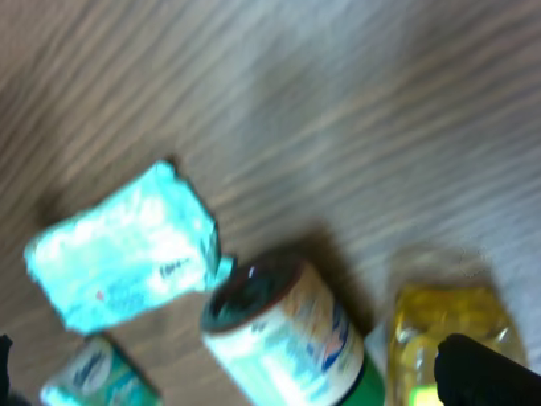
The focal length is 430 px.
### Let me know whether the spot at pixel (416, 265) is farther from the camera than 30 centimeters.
no

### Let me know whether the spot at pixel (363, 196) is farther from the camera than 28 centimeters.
no

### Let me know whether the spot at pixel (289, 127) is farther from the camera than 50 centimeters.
no

